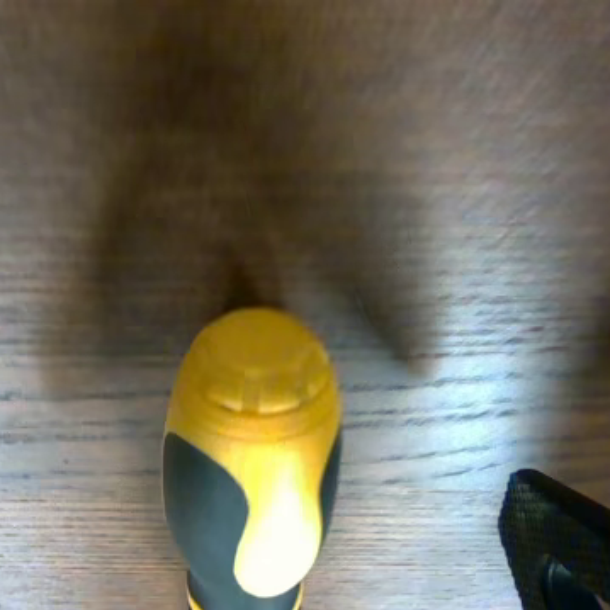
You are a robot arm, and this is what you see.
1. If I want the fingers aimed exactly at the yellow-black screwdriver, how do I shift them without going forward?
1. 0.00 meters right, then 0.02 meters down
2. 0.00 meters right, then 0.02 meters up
2. 0.00 meters right, then 0.02 meters up
